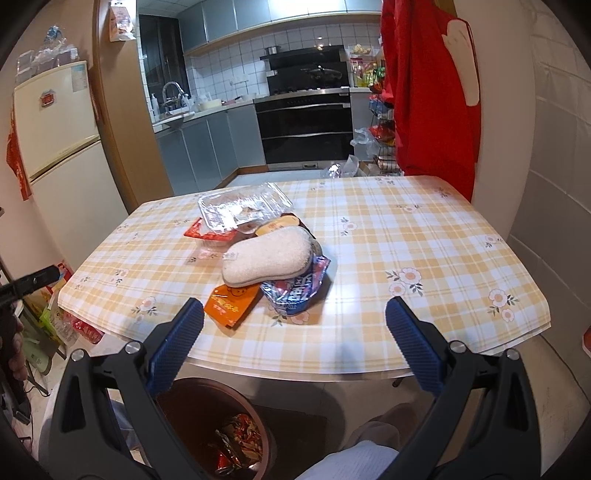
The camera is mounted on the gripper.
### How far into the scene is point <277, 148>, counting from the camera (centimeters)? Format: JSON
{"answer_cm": 215.1}

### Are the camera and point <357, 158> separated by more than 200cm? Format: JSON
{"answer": false}

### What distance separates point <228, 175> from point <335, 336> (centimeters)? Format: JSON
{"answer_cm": 215.0}

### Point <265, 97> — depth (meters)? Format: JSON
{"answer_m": 1.834}

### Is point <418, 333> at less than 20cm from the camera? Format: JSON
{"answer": true}

